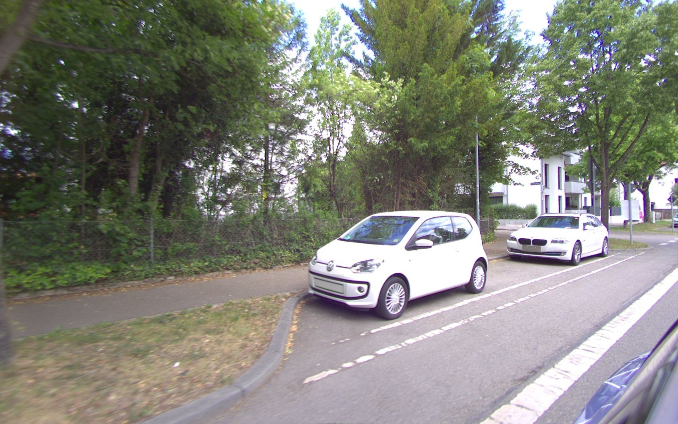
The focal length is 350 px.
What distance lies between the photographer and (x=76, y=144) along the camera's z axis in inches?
305

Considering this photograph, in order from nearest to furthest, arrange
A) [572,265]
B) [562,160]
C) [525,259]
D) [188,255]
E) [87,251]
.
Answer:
[87,251], [188,255], [572,265], [525,259], [562,160]

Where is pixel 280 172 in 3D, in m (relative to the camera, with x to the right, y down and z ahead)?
(-1.48, -0.93, 9.65)

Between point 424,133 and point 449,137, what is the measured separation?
0.85 m

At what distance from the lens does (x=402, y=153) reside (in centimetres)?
1146

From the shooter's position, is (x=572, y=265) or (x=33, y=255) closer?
(x=33, y=255)

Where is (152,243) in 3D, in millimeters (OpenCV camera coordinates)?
(-3433, 654, 6622)

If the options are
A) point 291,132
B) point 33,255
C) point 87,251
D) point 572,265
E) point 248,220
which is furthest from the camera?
point 572,265

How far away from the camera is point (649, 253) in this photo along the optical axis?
40.0 ft

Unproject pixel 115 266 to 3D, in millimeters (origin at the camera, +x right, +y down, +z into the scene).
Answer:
(-3848, 992, 6150)

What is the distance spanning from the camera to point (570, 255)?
9.66 meters

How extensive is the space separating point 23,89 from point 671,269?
46.4 ft

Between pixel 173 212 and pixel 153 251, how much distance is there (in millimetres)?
785

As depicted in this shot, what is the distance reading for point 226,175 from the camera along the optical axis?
29.0 feet

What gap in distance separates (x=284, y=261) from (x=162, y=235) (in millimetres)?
2787

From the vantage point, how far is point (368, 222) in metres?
6.42

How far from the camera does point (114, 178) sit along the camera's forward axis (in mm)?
7051

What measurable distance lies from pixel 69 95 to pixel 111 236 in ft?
7.70

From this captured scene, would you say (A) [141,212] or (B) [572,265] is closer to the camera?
(A) [141,212]

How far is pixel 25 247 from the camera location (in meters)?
6.23

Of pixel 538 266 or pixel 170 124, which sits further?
pixel 538 266

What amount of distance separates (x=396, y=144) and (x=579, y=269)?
5.60m

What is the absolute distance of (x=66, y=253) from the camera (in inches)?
229
